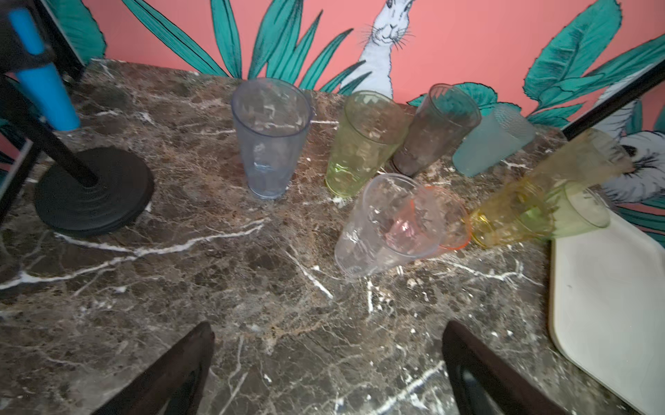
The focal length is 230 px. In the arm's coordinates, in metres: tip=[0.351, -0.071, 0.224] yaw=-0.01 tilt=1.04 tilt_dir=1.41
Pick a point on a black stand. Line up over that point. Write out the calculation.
Black stand: pixel (93, 192)
Going straight down, the gripper lands at: (277, 348)
Offset right in the picture ~ -0.232 m
Offset up in the picture ~ 0.150 m
Picture right, in the arm's axes = (cos(yaw), sin(yaw)) = (cos(-0.01), sin(-0.01)) = (1.000, -0.010)
Picture up, in the arm's axes = (-sin(yaw), cos(yaw)) = (0.010, 1.000)
Move = offset right * picture right + offset up * picture up = -0.232 * (1.000, -0.010) + 0.150 * (0.010, 1.000) = (-0.231, 0.152) m
New position = tip + move = (0.351, -0.071) + (-0.231, 0.152) = (0.120, 0.081) m
Distance to move = sqrt((-0.231)**2 + 0.152**2) = 0.277 m
Lined up to begin with (within 0.02 m)? 0.277 >= 0.02, so no
